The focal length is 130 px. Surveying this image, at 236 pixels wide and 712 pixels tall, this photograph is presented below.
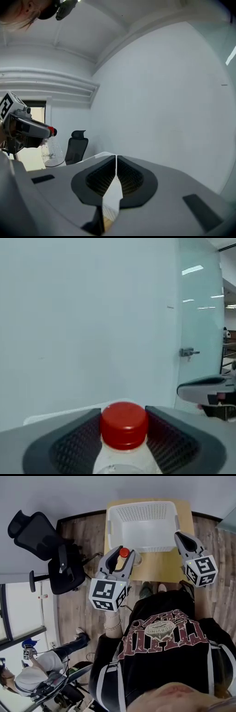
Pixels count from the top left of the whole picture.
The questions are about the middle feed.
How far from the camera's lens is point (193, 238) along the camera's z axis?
1082mm

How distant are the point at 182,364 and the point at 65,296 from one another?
3.854 ft

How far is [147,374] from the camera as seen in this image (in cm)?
117.1

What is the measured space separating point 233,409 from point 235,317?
7153mm

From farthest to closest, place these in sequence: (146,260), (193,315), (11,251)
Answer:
1. (193,315)
2. (146,260)
3. (11,251)

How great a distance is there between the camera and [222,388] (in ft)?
0.62

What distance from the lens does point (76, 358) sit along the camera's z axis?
888 mm

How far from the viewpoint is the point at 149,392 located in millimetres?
1220

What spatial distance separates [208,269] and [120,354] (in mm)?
1524

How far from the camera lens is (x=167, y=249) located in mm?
1015

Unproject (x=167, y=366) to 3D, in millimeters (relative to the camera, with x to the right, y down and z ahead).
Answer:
(478, 106, 1259)

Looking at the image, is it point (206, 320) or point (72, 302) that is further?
point (206, 320)

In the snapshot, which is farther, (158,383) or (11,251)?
(158,383)

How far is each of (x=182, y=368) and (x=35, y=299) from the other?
1.35m

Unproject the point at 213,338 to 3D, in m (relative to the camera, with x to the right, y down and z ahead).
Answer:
(1.179, -0.193, 1.443)

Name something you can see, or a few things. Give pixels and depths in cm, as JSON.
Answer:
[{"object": "handle", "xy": [190, 353], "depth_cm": 119.5}]

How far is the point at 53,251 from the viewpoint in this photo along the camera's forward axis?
2.206ft

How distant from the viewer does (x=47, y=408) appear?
2.832 ft
